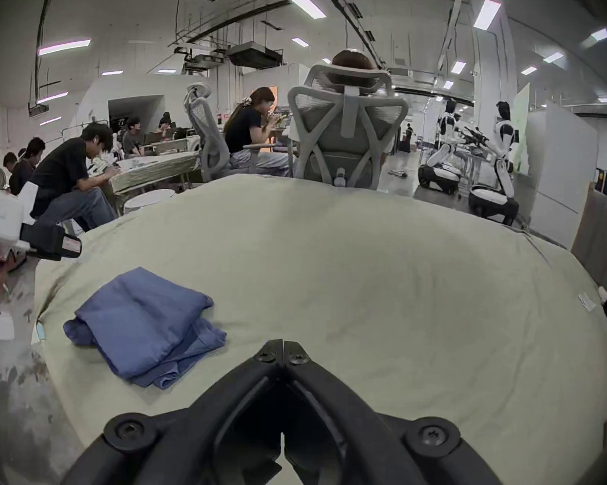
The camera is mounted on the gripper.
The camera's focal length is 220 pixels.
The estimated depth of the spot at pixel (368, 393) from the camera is 21.0 cm.
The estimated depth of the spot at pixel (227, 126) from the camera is 148.7 cm.
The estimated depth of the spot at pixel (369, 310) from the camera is 33.2 cm.
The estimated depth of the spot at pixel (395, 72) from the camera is 534.3 cm.
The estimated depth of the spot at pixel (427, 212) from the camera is 76.9 cm.
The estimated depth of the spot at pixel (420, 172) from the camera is 320.1 cm.
